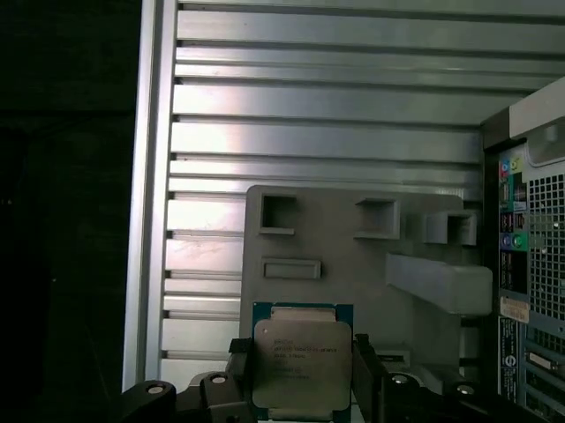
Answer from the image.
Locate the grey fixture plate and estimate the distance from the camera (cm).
<353, 256>, 34.7 cm

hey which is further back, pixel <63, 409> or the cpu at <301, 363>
Pixel <63, 409>

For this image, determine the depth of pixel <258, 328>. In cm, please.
15.2 cm

